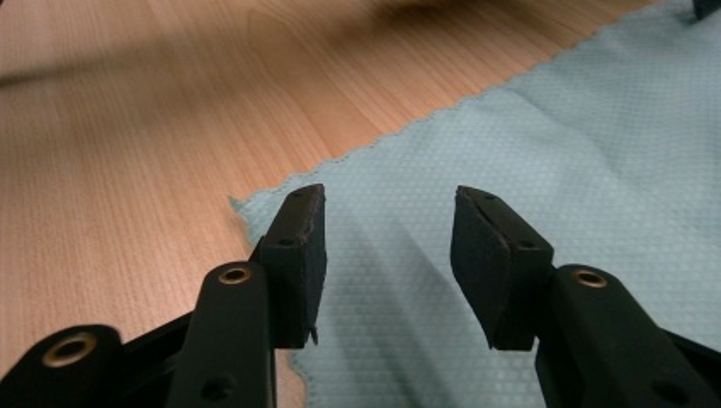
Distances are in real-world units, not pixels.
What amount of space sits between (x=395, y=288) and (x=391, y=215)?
0.088 feet

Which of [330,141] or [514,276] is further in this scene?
[330,141]

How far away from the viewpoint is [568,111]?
15.3cm

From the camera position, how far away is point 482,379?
10.2 centimetres

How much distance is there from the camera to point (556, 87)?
0.529 feet

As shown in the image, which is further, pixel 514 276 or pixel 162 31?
pixel 162 31

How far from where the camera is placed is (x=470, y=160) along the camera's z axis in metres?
0.142

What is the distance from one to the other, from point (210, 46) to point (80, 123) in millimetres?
70

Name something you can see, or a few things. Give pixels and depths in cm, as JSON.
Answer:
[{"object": "cloth", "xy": [553, 128], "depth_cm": 14.9}]

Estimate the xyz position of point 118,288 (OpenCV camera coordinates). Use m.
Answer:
(-0.080, 0.028, 0.122)

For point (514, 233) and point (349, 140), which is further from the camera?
point (349, 140)

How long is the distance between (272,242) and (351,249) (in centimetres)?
5.6

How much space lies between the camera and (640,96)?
0.156 meters

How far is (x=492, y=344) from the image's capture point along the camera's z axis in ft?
0.246

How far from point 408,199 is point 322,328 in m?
0.054

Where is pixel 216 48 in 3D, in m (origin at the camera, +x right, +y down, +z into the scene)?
(-0.073, -0.079, 0.187)

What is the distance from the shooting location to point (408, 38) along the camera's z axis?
0.185m

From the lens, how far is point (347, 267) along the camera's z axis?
12.2 cm
